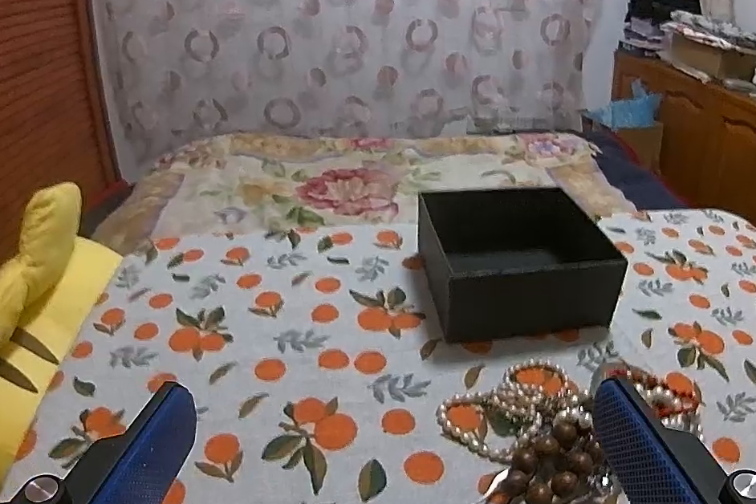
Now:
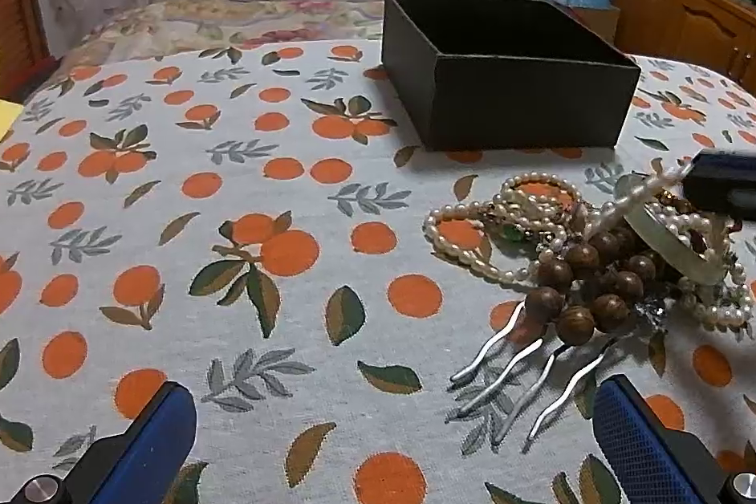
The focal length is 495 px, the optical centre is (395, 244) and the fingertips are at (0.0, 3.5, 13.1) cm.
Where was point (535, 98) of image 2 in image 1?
[534, 301]
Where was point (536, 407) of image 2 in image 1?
out of view
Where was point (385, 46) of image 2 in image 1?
[421, 235]
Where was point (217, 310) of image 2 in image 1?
[281, 472]
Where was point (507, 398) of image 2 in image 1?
out of view
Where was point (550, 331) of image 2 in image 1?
[516, 500]
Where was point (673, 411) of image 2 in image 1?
out of view
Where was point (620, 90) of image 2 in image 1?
[611, 282]
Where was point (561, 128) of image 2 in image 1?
[561, 317]
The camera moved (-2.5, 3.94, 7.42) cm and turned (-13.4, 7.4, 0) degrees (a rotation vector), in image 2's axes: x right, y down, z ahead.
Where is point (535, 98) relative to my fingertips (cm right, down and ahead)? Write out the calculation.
Same point in image 1: (534, 301)
Lens distortion: too large to triangulate
Depth by eye ≈ 25.2 cm
Right of the camera ≈ 7.6 cm
Down from the camera ≈ -7.9 cm
Offset = (right, down, depth) − fingertips = (7.6, -7.9, 25.2) − (0.0, 3.5, 13.1) = (7.6, -11.4, 12.1) cm
Between the fingers? no
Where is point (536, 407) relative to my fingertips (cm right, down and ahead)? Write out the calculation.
Same point in image 1: out of view, so can't triangulate
Depth by eye ≈ 15.8 cm
Right of the camera ≈ 4.8 cm
Down from the camera ≈ 5.6 cm
Offset = (right, down, depth) − fingertips = (4.8, 5.6, 15.8) − (0.0, 3.5, 13.1) = (4.8, 2.1, 2.7) cm
Between the fingers? no
